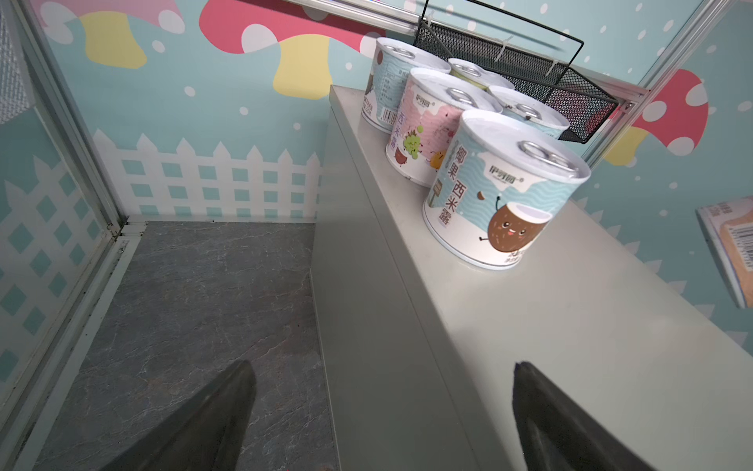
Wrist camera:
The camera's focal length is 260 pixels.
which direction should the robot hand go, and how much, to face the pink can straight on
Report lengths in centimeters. Right: 4 cm, up: 8 cm.
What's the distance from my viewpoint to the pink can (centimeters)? 17 cm.
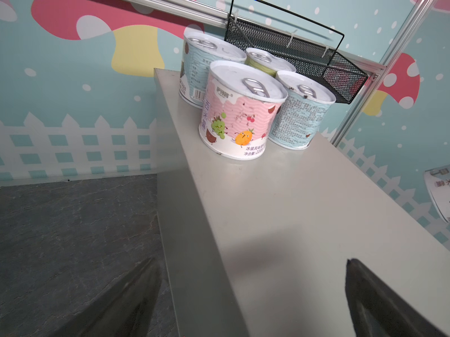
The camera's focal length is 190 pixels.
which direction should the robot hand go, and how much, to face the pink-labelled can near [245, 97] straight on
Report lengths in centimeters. Left: 0 cm, up: 6 cm.
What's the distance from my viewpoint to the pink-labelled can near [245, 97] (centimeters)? 15 cm.
